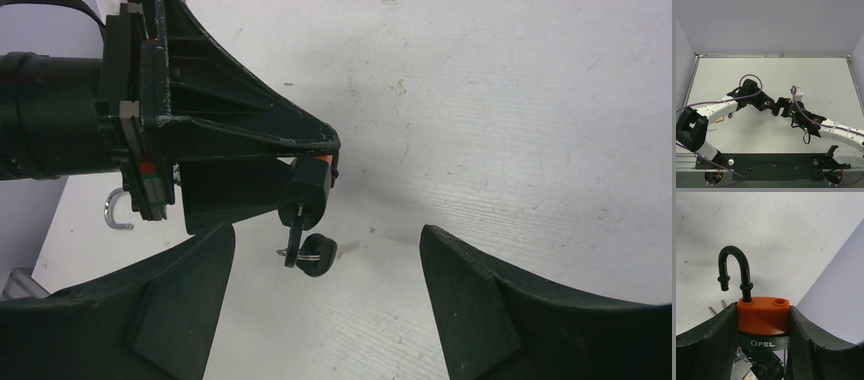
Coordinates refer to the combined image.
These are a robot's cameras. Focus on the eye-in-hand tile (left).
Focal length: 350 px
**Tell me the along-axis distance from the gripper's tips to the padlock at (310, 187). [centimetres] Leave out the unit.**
2.0

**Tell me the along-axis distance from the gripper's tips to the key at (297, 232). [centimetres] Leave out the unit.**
0.6

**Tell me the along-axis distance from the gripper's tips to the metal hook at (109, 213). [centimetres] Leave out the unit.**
19.4

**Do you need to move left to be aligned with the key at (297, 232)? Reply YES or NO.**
YES.

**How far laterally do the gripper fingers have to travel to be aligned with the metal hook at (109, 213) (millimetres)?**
left: 304

